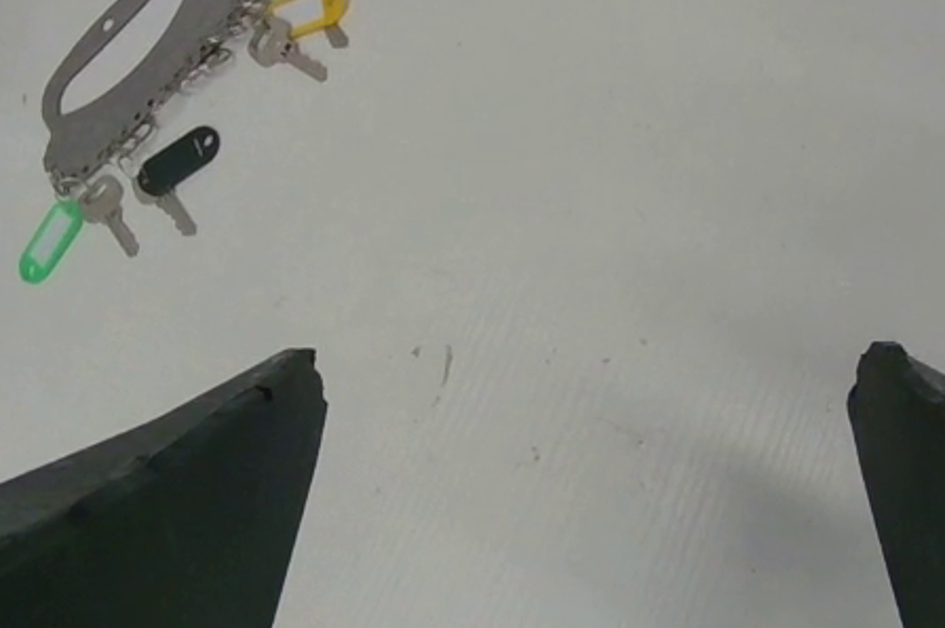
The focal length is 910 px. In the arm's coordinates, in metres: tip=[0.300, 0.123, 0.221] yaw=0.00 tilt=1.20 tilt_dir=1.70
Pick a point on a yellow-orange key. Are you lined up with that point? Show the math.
Yellow-orange key: pixel (315, 5)
Where the gripper would land if lowered straight down: (768, 464)
Error right in the image ≈ -0.216 m
Error up in the image ≈ 0.236 m
Image right, in the arm's axes = (cos(yaw), sin(yaw)) = (cos(0.00), sin(0.00)) = (1.000, 0.000)
Image up, in the arm's axes = (-sin(yaw), cos(yaw)) = (0.000, 1.000)
Move = error right × image right + error up × image up = -0.216 × (1.000, 0.000) + 0.236 × (0.000, 1.000) = (-0.216, 0.236) m
Target = tip + move = (0.300, 0.123) + (-0.216, 0.236) = (0.084, 0.359) m
Distance to move = √((-0.216)² + 0.236²) = 0.320 m
Lined up (within 0.02 m)? 0.320 ≥ 0.02, so no
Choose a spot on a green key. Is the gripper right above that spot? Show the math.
Green key: pixel (62, 222)
Where the gripper would land if lowered straight down: (768, 464)
Error right in the image ≈ -0.364 m
Error up in the image ≈ 0.135 m
Image right, in the arm's axes = (cos(yaw), sin(yaw)) = (cos(0.00), sin(0.00)) = (1.000, 0.000)
Image up, in the arm's axes = (-sin(yaw), cos(yaw)) = (0.000, 1.000)
Move = error right × image right + error up × image up = -0.364 × (1.000, 0.000) + 0.135 × (0.000, 1.000) = (-0.364, 0.135) m
Target = tip + move = (0.300, 0.123) + (-0.364, 0.135) = (-0.064, 0.258) m
Distance to move = √((-0.364)² + 0.135²) = 0.388 m
Lined up (within 0.02 m)? 0.388 ≥ 0.02, so no
